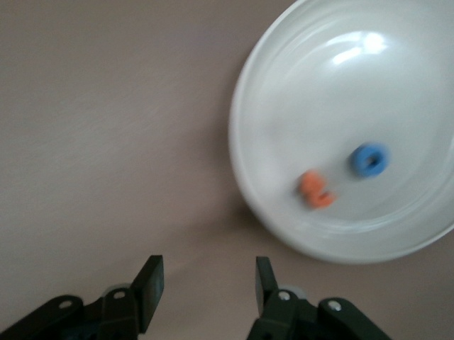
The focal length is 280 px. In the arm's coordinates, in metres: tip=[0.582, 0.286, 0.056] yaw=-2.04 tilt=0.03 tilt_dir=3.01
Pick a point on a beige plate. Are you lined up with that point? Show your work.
Beige plate: pixel (262, 212)
Where the gripper would land: (214, 233)
Offset right in the picture ≈ 0.036 m
Offset up in the picture ≈ 0.025 m
Picture right, in the arm's axes = (cos(yaw), sin(yaw)) = (cos(-2.04), sin(-2.04)) = (-0.452, -0.892)
Picture up, in the arm's axes = (-sin(yaw), cos(yaw)) = (0.892, -0.452)
Move = offset right × picture right + offset up × picture up = 0.036 × (-0.452, -0.892) + 0.025 × (0.892, -0.452) = (0.006, -0.043) m
New position = tip + move = (0.582, 0.286) + (0.006, -0.043) = (0.588, 0.243) m
Length of the move = √(0.006² + (-0.043)²) = 0.043 m
Lined up (within 0.02 m)? 0.043 ≥ 0.02, so no
